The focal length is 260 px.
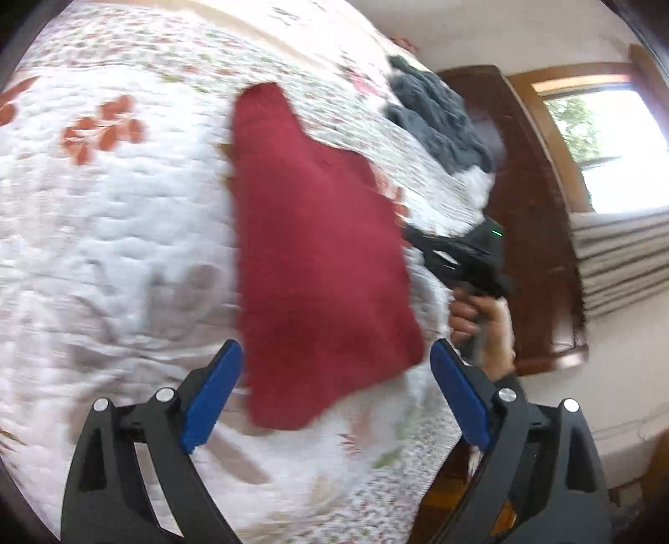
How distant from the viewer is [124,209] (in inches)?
4.84

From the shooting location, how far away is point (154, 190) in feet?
0.47

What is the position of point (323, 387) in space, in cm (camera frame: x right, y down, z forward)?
(-1.1, 9.5, 20.8)

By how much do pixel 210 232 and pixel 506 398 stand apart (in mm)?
201

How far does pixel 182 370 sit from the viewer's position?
14.2cm

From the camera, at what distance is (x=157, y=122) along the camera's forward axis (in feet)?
0.47

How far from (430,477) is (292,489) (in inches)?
15.22

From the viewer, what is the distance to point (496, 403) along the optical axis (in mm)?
67

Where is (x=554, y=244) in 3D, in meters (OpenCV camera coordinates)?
(1.041, -0.153, 0.892)

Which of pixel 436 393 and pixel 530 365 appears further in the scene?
pixel 530 365

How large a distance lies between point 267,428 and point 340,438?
9.3 cm

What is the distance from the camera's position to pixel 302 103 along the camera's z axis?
0.31 metres

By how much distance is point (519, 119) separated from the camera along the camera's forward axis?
95.6 centimetres

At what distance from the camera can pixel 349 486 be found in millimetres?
219

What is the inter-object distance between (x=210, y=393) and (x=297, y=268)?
12.3 cm

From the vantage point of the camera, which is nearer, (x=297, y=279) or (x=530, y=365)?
(x=297, y=279)
